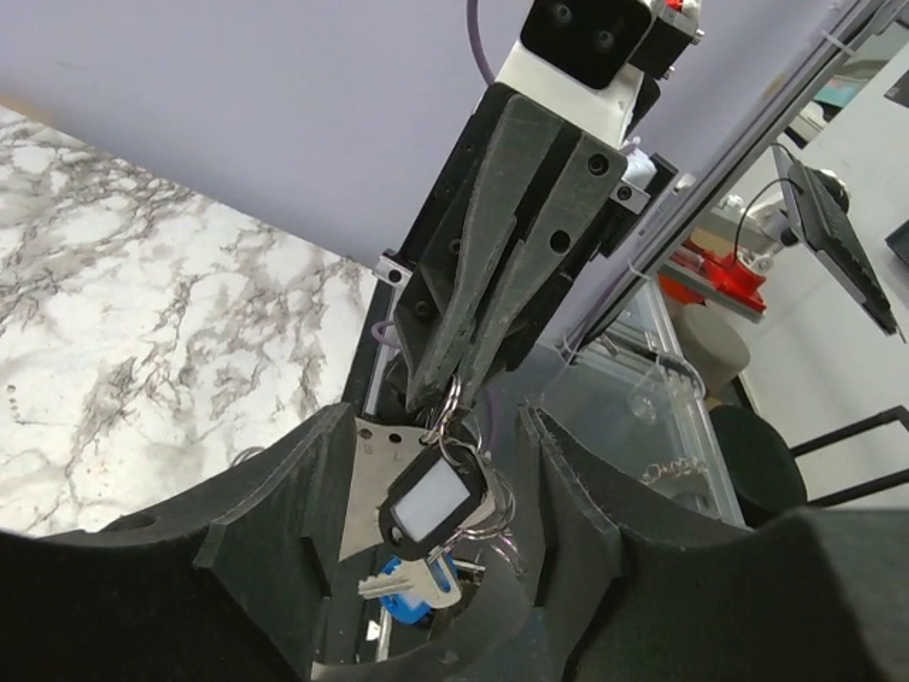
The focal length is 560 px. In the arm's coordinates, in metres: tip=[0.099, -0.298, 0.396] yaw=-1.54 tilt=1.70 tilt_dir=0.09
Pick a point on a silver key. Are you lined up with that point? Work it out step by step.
Silver key: pixel (412, 576)
Spot straight below the gripper: (385, 488)
Offset right in the image ≈ 0.024 m
Offset up in the image ≈ -0.009 m
Image right, in the arm's axes = (cos(yaw), sin(yaw)) = (cos(-1.54), sin(-1.54)) = (0.031, -1.000)
Image up, in the arm's axes = (-sin(yaw), cos(yaw)) = (1.000, 0.031)
Move = offset right * image right + offset up * image up = 0.024 * (0.031, -1.000) + (-0.009) * (1.000, 0.031) = (-0.008, -0.024) m
Target = tip + move = (0.099, -0.298) + (-0.008, -0.024) = (0.091, -0.322) m
Length of the move = sqrt((-0.008)^2 + (-0.024)^2) = 0.025 m
Lined up (within 0.02 m)? 0.025 >= 0.02, so no
